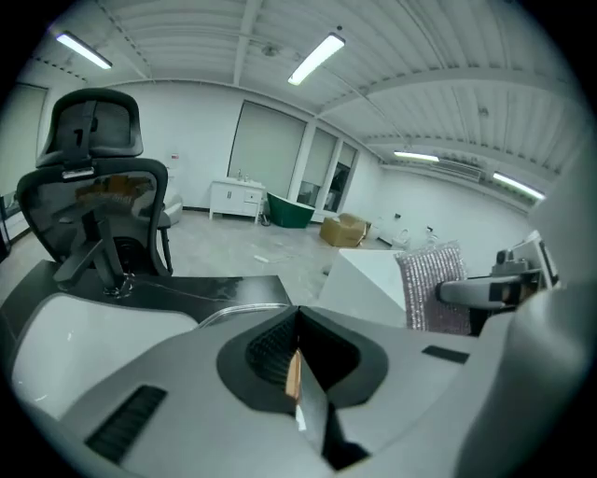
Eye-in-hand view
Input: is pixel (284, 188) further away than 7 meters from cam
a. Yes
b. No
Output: b
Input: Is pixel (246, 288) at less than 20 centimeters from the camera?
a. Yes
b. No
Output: b
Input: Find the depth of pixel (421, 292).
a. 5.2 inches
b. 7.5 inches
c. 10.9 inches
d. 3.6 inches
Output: a
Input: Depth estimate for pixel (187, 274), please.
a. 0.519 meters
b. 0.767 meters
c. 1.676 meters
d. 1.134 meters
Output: d
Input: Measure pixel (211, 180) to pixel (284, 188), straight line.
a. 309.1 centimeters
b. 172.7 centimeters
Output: b
